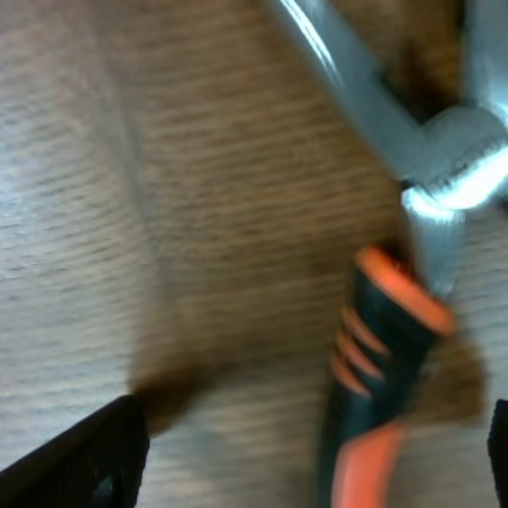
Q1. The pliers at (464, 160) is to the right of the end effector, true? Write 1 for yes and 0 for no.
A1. 1

